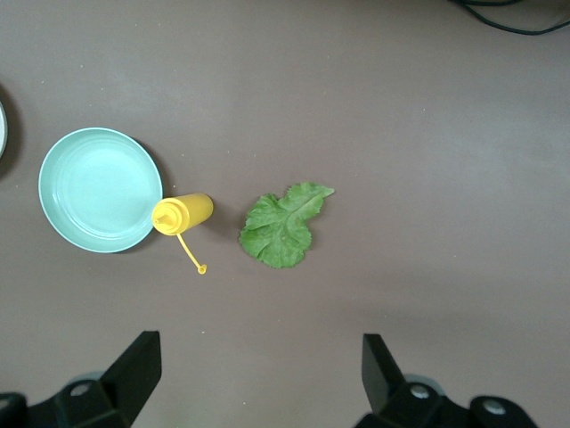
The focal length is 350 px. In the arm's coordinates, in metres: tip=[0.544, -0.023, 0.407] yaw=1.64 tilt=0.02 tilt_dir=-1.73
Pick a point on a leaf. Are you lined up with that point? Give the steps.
Leaf: at (276, 235)
Spot straight below the gripper: (283, 225)
Offset right in the picture ≈ -0.012 m
Offset up in the picture ≈ -0.017 m
Picture right, in the arm's axes = (cos(yaw), sin(yaw)) = (cos(1.64), sin(1.64)) = (-0.069, 0.998)
Picture up, in the arm's axes = (-sin(yaw), cos(yaw)) = (-0.998, -0.069)
Move = offset right * picture right + offset up * picture up = -0.012 * (-0.069, 0.998) + (-0.017) * (-0.998, -0.069) = (0.018, -0.011) m
Goal = tip + move = (0.544, -0.023) + (0.018, -0.011) = (0.562, -0.034) m
Distance to move = sqrt(0.018^2 + (-0.011)^2) = 0.021 m
Lined up (within 0.02 m)? 0.021 >= 0.02, so no
